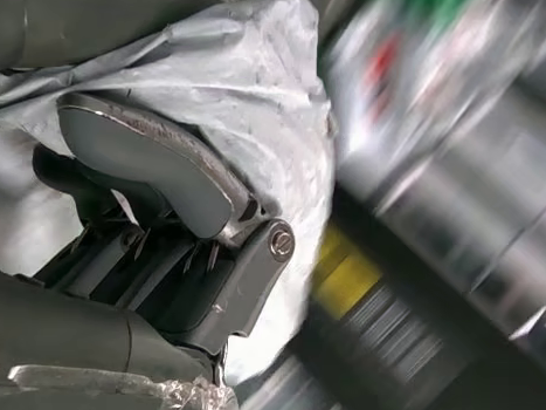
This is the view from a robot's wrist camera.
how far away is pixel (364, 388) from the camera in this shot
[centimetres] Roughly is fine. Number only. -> 37
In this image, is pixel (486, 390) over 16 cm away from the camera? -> Yep.
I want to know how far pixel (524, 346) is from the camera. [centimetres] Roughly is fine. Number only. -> 36
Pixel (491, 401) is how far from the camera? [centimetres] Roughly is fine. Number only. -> 35
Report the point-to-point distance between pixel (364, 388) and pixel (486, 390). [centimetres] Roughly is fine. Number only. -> 9
